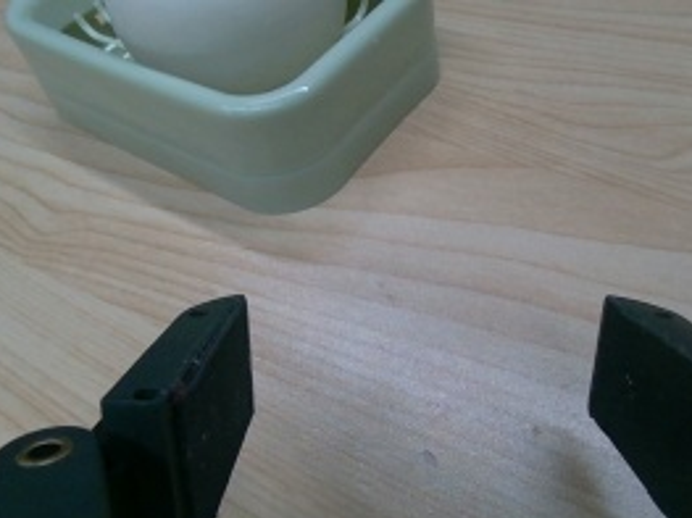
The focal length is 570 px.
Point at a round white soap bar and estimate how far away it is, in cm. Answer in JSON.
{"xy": [235, 46], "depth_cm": 14.4}
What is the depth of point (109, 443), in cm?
6.9
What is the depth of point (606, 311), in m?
0.09
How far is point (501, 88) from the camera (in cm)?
17.8
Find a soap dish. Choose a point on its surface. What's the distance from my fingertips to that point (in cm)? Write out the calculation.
Where the fingertips would meet: pixel (420, 348), depth ≈ 11.2 cm
Soap dish: pixel (272, 148), depth ≈ 14.2 cm
Ahead = object depth - fingertip depth = 14.2 - 11.2 = 3.0 cm
Right of the fingertips ≈ -3.4 cm
Down from the fingertips ≈ -4.8 cm
Distance = √(ahead² + right² + down²) = √(3.0² + (-3.4)² + (-4.8)²) = 6.6 cm
